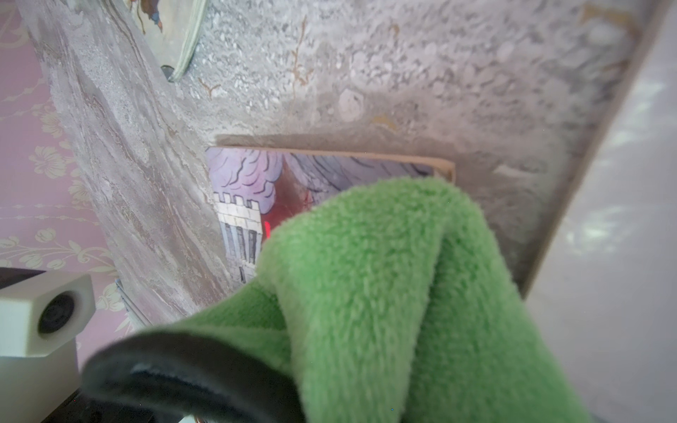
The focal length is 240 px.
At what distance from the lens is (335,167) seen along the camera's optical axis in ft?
0.295

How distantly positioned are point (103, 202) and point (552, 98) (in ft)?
1.604

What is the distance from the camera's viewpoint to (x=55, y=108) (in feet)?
1.167

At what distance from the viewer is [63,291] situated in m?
0.144

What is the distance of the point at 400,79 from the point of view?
0.241ft

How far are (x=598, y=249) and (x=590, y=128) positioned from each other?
2.7 cm

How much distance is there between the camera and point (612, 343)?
60 mm

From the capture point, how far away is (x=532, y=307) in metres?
0.068

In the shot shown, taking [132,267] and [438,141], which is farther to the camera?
[132,267]

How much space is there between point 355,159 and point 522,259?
0.058 metres

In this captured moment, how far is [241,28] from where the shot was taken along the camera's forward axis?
0.105 meters

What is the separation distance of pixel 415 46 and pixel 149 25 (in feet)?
0.558

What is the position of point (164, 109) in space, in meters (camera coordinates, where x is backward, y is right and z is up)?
(-0.164, -0.119, 0.064)

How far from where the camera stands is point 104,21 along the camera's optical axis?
181 millimetres

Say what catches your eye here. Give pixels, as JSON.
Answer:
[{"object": "cloth", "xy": [384, 293]}]

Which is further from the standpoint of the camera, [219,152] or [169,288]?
[169,288]

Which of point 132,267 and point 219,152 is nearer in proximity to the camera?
point 219,152

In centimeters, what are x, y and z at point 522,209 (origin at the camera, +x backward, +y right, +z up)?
(-6.5, 5.1, 0.0)
